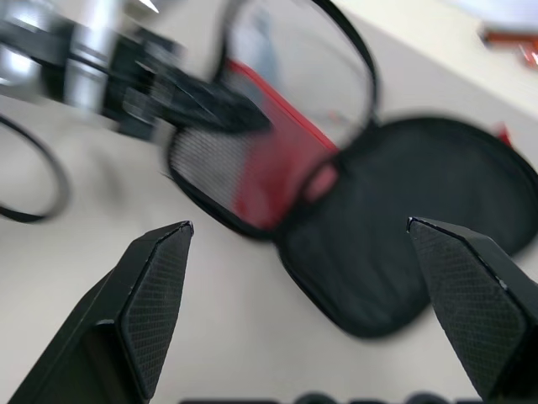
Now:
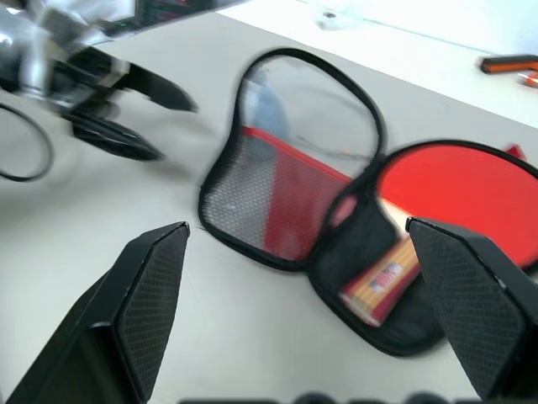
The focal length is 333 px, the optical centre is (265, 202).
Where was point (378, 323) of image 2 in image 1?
[346, 305]
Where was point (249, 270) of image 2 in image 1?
[216, 235]
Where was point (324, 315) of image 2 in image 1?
[293, 290]
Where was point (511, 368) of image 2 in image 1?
on the gripper
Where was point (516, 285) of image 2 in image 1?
on the gripper
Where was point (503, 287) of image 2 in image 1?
on the gripper
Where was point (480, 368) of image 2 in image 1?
on the gripper
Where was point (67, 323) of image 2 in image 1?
on the gripper
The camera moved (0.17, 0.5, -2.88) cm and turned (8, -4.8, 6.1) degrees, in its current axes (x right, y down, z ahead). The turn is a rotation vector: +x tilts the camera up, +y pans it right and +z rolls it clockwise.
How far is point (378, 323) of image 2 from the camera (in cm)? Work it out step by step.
In image 1: (346, 305)
Lens distortion: small
Without the rotation = (346, 305) rotated by (-8, 4.8, -6.1) degrees = (396, 350)
Shift in y = 350 - 323 = 27 px
Pixels from centre = 350 - 202 = 148 px
Depth = (focal length * move down - pixels from centre * move ahead) / shift = (333 * 0.5 - 148 * (-2.88)) / 27 = (166.5 - (-426.24)) / 27 = 592.74 / 27 = 22.0 cm
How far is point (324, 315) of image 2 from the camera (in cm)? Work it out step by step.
In image 1: (293, 290)
Lens distortion: small
Without the rotation = (293, 290) rotated by (-8, 4.8, -6.1) degrees = (336, 338)
Shift in y = 338 - 315 = 23 px
Pixels from centre = 338 - 202 = 136 px
Depth = (focal length * move down - pixels from centre * move ahead) / shift = (333 * 0.5 - 136 * (-2.88)) / 23 = (166.5 - (-391.68)) / 23 = 558.18 / 23 = 24.3 cm
